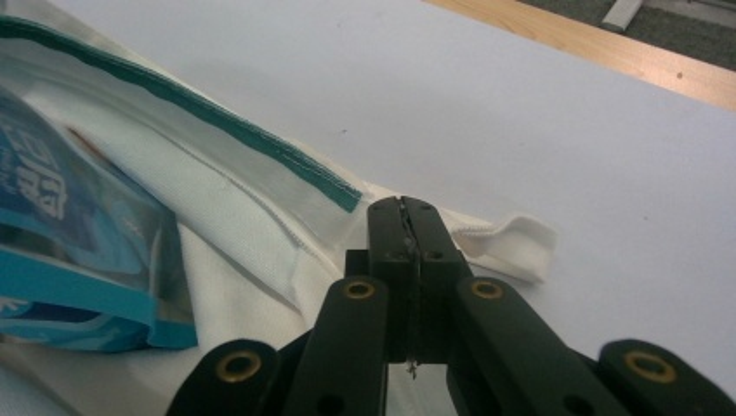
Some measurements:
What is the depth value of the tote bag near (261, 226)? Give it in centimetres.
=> roughly 18.5cm
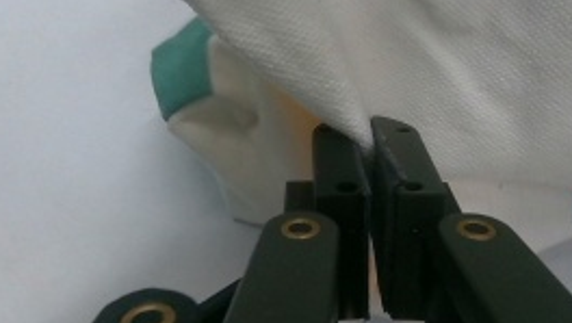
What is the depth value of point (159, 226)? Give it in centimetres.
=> roughly 16.7cm
